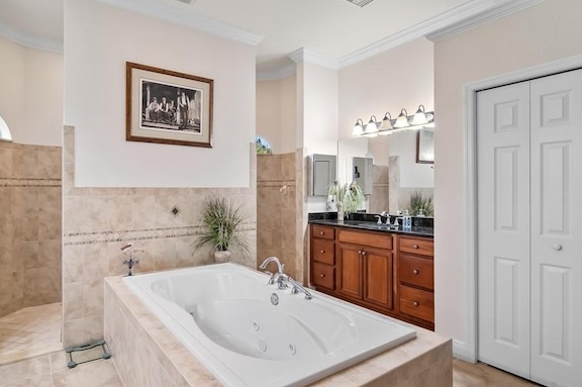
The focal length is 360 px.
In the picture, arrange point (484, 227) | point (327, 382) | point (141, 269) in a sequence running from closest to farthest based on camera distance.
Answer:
point (327, 382)
point (484, 227)
point (141, 269)

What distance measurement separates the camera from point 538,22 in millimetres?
2346

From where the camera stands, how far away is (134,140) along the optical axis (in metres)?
3.06

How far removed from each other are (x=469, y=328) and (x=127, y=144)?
3.03 meters

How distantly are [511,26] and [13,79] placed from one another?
4.33m

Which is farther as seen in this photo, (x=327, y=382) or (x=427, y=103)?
(x=427, y=103)

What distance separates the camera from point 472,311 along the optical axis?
259cm

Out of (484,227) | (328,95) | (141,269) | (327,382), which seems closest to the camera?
(327,382)

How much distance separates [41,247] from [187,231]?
1685 millimetres

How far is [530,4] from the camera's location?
2.37m

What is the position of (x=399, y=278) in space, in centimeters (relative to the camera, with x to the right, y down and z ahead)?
(95, 75, 315)

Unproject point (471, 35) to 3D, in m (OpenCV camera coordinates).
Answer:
(1.31, -1.14, 2.64)

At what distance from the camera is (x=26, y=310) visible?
3.59 m

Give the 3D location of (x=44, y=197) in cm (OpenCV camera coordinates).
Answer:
(-255, 4, 376)

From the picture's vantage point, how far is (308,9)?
320 centimetres

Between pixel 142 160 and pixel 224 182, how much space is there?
78 centimetres

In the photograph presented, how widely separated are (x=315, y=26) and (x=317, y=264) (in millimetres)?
2472

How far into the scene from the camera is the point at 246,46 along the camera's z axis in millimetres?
3696

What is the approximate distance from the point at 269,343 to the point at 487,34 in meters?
2.59

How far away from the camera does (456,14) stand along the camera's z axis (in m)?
3.18

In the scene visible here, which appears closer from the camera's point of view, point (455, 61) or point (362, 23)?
point (455, 61)

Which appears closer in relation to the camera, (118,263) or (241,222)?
(118,263)

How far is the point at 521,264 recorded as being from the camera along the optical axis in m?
2.38
